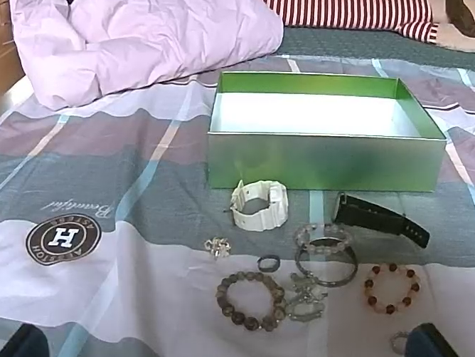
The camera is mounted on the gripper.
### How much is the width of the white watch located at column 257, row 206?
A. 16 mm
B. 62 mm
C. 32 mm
B

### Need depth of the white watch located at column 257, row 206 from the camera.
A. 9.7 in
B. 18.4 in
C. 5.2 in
B

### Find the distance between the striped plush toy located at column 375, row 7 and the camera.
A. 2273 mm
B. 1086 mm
B

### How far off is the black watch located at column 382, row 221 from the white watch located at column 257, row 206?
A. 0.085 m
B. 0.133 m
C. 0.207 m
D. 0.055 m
B

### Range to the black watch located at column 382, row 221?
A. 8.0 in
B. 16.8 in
B

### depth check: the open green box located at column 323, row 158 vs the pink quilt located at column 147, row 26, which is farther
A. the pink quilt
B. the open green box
A

